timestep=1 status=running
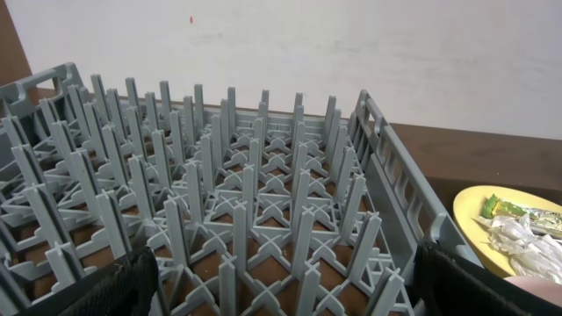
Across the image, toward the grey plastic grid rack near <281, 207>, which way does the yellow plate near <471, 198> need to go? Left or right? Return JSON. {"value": "left"}
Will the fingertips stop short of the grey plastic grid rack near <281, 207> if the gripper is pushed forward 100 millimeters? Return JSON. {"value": true}
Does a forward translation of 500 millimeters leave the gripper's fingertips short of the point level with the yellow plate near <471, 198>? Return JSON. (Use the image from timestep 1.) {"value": false}
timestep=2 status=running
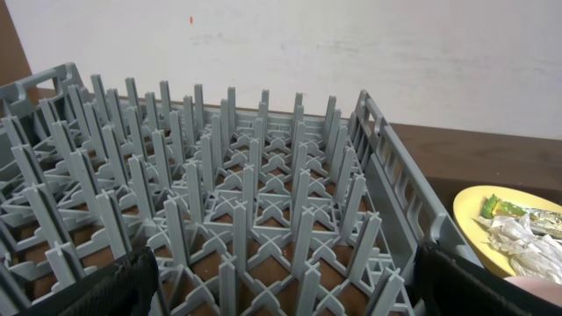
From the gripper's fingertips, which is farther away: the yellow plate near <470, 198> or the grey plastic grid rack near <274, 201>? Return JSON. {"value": "yellow plate"}
